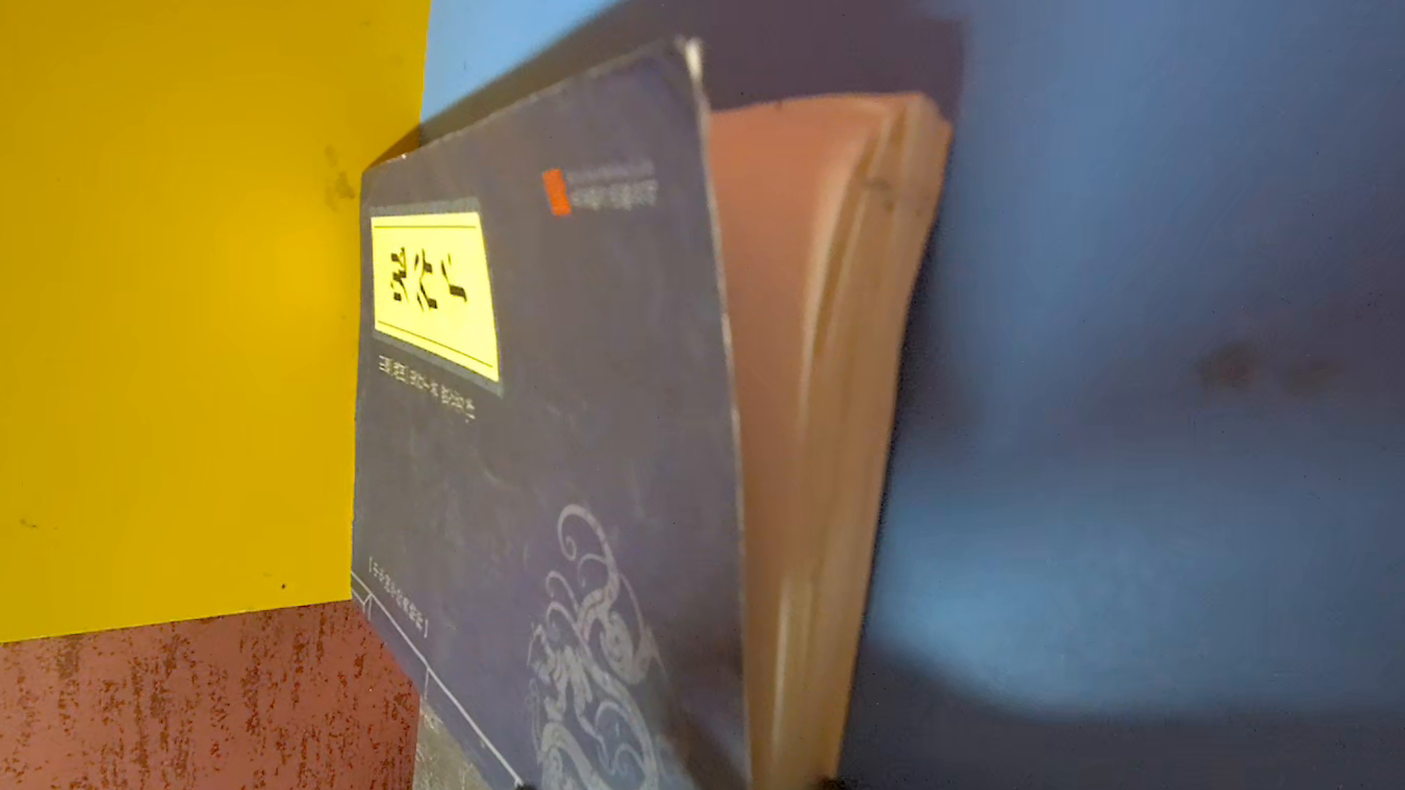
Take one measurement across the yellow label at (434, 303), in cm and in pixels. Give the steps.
Real span ≈ 3.1 cm
Opposite edges: (429, 215), (437, 355)
Span in pixels = √((437 − 429)² + (355 − 215)²) = 140 px
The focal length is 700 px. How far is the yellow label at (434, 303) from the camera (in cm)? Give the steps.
Distance = focal length × real span ÷ span in pixels = 700 × 3.1 ÷ 140 = 15.5 cm
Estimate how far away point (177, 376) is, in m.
0.197
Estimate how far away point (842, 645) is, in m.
0.094
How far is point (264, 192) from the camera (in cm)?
20.2
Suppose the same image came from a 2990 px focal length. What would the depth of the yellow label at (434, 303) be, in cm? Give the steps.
Distance = focal length × real span ÷ span in pixels = 2990 × 3.1 ÷ 140 = 66.2 cm
